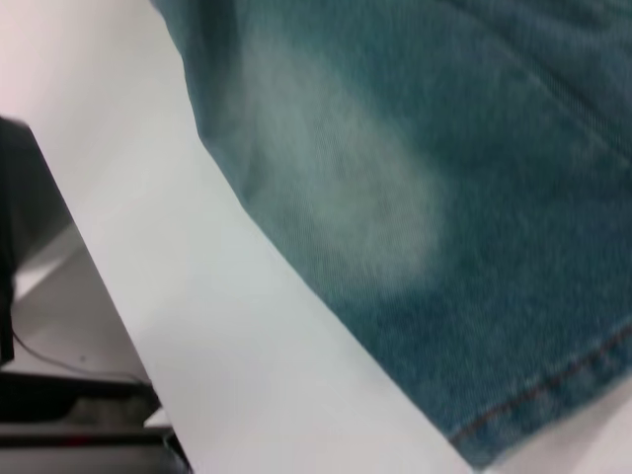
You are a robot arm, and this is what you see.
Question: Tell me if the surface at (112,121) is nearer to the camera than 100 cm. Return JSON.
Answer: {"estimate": true}

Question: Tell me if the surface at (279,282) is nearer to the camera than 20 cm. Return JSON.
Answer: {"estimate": false}

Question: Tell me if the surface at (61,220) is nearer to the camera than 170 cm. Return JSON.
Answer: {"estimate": true}

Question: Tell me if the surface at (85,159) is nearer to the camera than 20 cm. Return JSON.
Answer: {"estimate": false}

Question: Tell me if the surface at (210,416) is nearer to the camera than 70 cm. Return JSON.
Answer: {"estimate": true}

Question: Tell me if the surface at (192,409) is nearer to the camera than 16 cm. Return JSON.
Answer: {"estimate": false}

